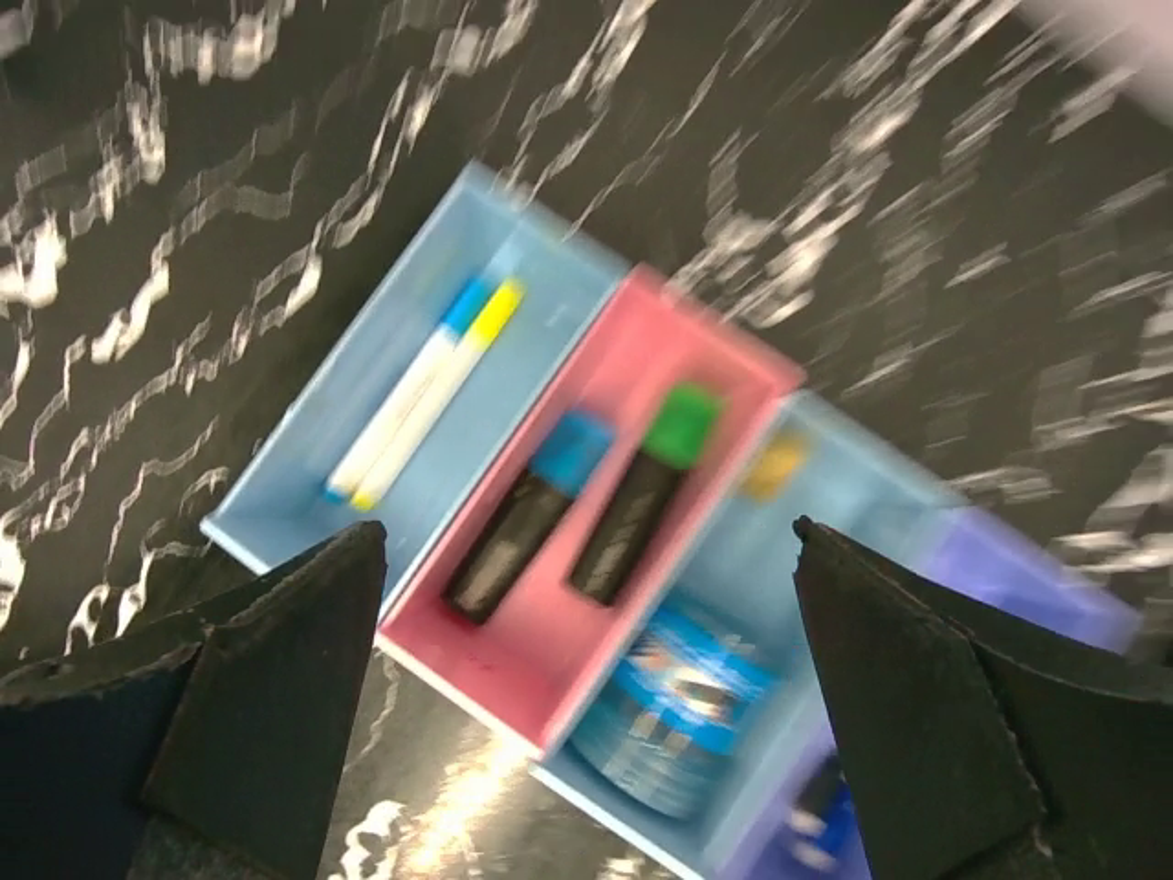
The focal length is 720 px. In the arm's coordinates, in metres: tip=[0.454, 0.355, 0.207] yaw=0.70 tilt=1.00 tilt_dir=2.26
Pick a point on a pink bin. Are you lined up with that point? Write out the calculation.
Pink bin: at (523, 673)
Spot straight below the gripper: (587, 540)
Error right in the picture ≈ -0.029 m
Error up in the picture ≈ -0.059 m
Picture right, in the arm's axes = (cos(yaw), sin(yaw)) = (cos(0.70), sin(0.70)) = (0.765, 0.644)
Picture up, in the arm's axes = (-sin(yaw), cos(yaw)) = (-0.644, 0.765)
Move = error right · picture right + error up · picture up = -0.029 · (0.765, 0.644) + (-0.059) · (-0.644, 0.765) = (0.016, -0.064) m
Goal = tip + move = (0.454, 0.355) + (0.016, -0.064) = (0.470, 0.291) m
Distance to move = √(0.016² + (-0.064)²) = 0.066 m
Lined up (within 0.02 m)? 0.066 ≥ 0.02, so no
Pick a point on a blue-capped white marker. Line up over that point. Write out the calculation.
Blue-capped white marker: at (473, 294)
Spot straight below the gripper: (587, 540)
Error right in the picture ≈ -0.052 m
Error up in the picture ≈ 0.113 m
Picture right, in the arm's axes = (cos(yaw), sin(yaw)) = (cos(0.70), sin(0.70)) = (0.765, 0.644)
Picture up, in the arm's axes = (-sin(yaw), cos(yaw)) = (-0.644, 0.765)
Move = error right · picture right + error up · picture up = -0.052 · (0.765, 0.644) + 0.113 · (-0.644, 0.765) = (-0.113, 0.053) m
Goal = tip + move = (0.454, 0.355) + (-0.113, 0.053) = (0.341, 0.408) m
Distance to move = √((-0.113)² + 0.053²) = 0.125 m
Lined up before the move (within 0.02 m)? 0.125 ≥ 0.02, so no
